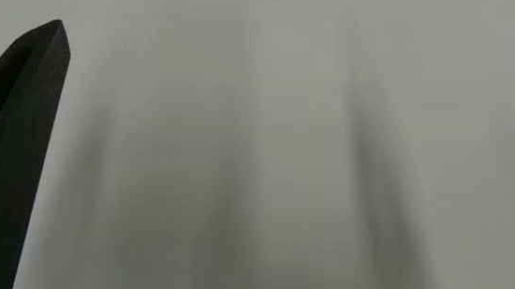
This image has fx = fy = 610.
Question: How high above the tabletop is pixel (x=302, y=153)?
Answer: 0.00 meters

